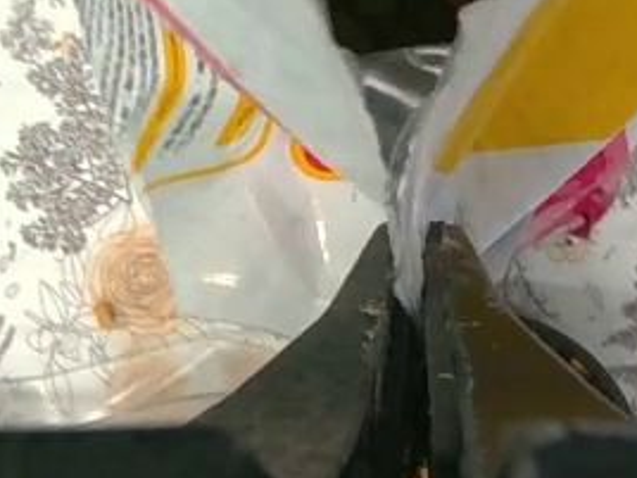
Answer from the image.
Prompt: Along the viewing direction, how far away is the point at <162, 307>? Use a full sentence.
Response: Seen from the camera, the point at <162, 307> lies at a depth of 39.4 centimetres.

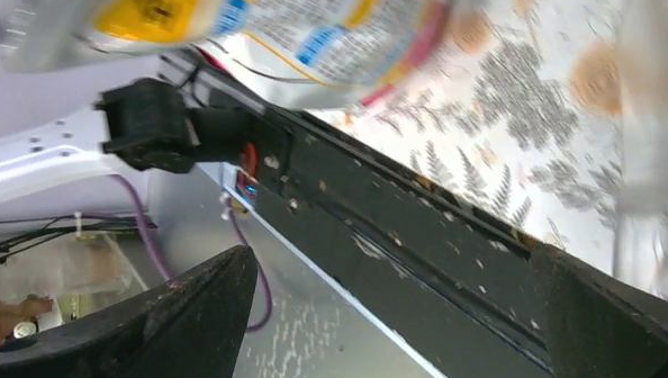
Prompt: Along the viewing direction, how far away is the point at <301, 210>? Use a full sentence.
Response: Seen from the camera, the point at <301, 210> lies at a depth of 51.8 centimetres.

